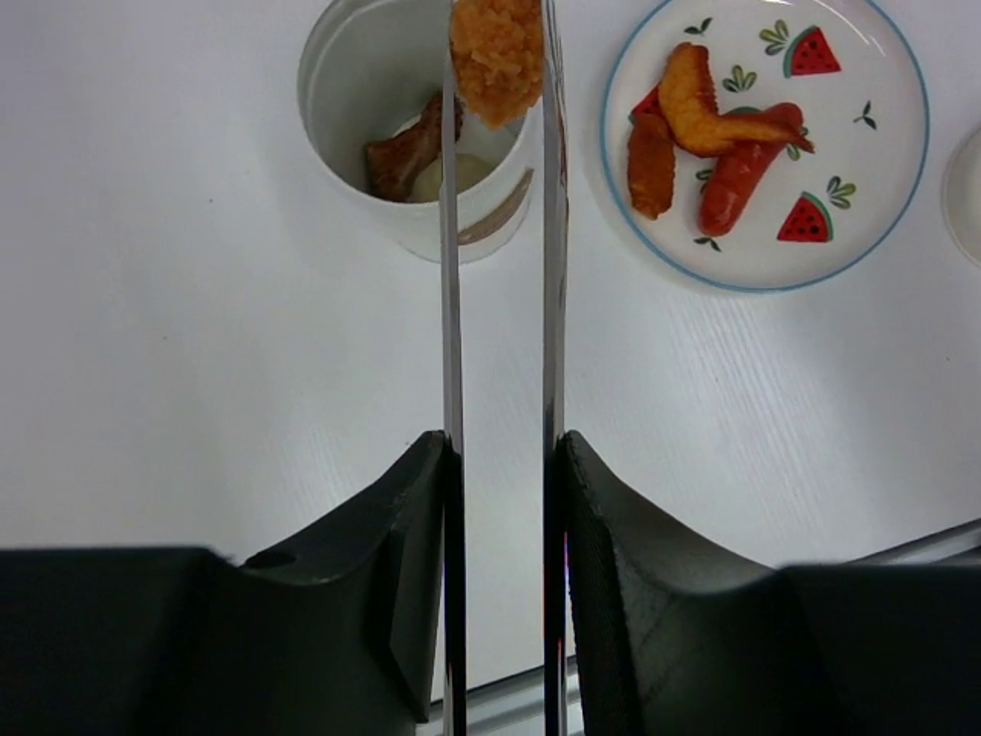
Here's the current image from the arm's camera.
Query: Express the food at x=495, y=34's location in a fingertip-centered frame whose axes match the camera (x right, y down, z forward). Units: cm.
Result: [-0.2, -9.7, -1.0]
